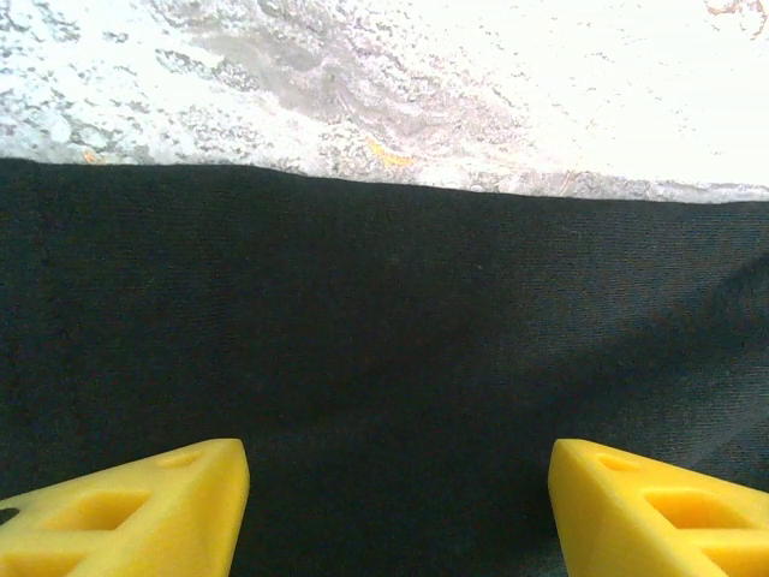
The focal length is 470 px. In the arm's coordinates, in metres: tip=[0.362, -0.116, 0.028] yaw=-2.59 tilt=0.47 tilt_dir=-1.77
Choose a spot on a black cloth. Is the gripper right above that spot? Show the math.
Black cloth: pixel (399, 343)
Going straight down, the gripper lands at: (392, 460)
Gap right in the picture ≈ 0.002 m
Gap up in the picture ≈ 0.023 m
Picture right, in the arm's axes = (cos(yaw), sin(yaw)) = (cos(-2.59), sin(-2.59)) = (-0.852, -0.524)
Picture up, in the arm's axes = (-sin(yaw), cos(yaw)) = (0.524, -0.852)
Move = gap right · picture right + gap up · picture up = 0.002 · (-0.852, -0.524) + 0.023 · (0.524, -0.852) = (0.010, -0.021) m
New position = tip + move = (0.362, -0.116) + (0.010, -0.021) = (0.372, -0.137) m
Length of the move = √(0.010² + (-0.021)²) = 0.023 m
Lined up (within 0.02 m)? 0.023 ≥ 0.02, so no
